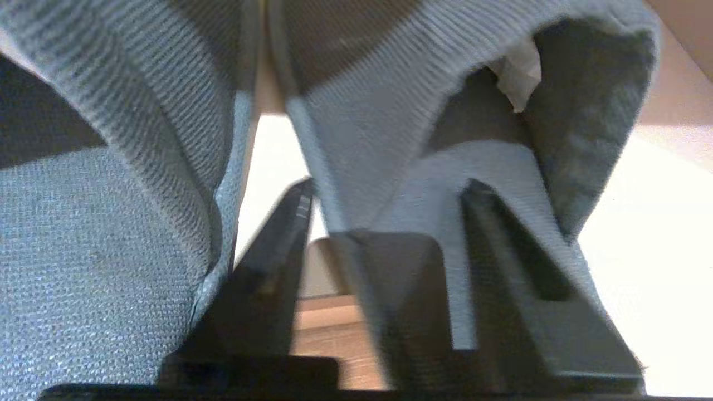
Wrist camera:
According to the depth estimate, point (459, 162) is 111 millimetres from the camera.
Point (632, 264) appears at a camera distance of 168 millimetres.
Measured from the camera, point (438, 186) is 106 millimetres away.
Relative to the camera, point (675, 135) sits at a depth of 216 millimetres.
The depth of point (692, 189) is 199 millimetres.
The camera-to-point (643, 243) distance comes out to 175 millimetres.
